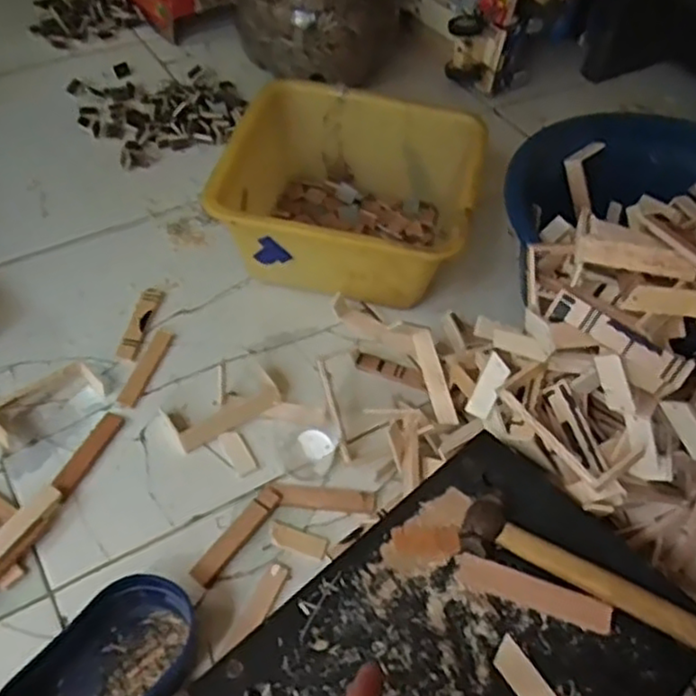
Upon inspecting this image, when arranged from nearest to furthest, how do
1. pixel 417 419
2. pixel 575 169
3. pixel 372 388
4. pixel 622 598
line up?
pixel 622 598
pixel 417 419
pixel 372 388
pixel 575 169

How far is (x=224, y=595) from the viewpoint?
581 millimetres

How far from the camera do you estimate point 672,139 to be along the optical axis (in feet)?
2.69

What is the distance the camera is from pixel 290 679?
0.42 metres

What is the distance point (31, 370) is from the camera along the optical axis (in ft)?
2.30

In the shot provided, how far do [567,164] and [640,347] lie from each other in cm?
37.5

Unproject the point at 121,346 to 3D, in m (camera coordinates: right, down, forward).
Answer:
(-0.230, -0.001, 0.731)

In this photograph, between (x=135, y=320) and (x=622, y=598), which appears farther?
(x=135, y=320)

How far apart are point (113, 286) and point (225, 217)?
0.550ft

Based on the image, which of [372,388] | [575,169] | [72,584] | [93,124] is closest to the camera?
[72,584]

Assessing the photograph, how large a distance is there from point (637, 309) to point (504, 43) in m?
0.65

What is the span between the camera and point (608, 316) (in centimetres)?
50.7

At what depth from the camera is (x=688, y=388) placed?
0.55 m

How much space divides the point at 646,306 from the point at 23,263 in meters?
0.66

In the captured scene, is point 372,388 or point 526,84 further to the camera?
point 526,84

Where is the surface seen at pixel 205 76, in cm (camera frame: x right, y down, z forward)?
(-20.5, -39.0, 103.5)

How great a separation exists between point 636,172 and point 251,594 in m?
0.63

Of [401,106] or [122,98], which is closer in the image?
[401,106]

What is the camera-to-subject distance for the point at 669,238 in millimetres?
506

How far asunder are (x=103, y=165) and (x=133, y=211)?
0.301 feet

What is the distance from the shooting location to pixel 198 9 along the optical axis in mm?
1068

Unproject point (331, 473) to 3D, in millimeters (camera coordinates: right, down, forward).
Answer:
(-15, 114, 654)

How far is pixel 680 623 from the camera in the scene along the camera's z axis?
446mm
